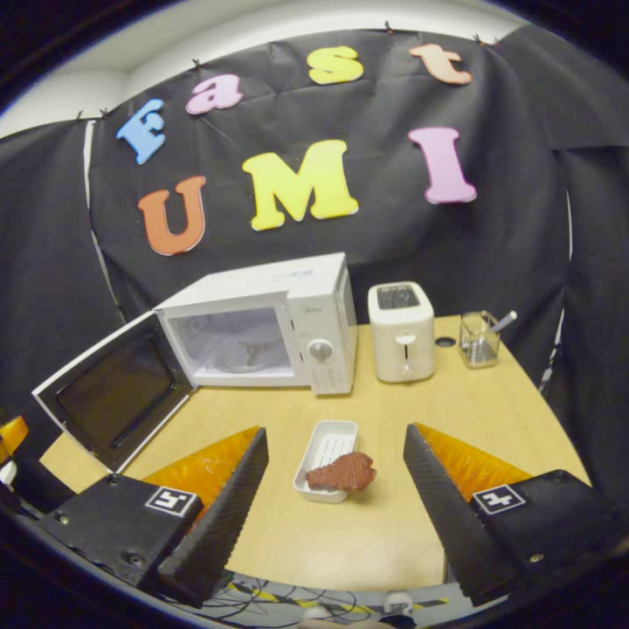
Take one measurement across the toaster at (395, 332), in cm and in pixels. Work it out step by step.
Actual size ~ 12.4 cm
Endpoints: (372, 335), (433, 328)
Size in the image = sqrt((433 - 372)**2 + (335 - 328)**2) = 61 px
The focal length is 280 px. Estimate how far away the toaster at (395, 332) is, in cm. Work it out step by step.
Distance from the camera = focal length * actual size / size in the image = 280 * 12.4 / 61 = 56.9 cm
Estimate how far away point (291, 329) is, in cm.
53.3
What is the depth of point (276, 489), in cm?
35.6
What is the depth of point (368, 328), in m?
0.845
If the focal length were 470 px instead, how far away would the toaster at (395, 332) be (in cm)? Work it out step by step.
Distance from the camera = focal length * actual size / size in the image = 470 * 12.4 / 61 = 95.5 cm
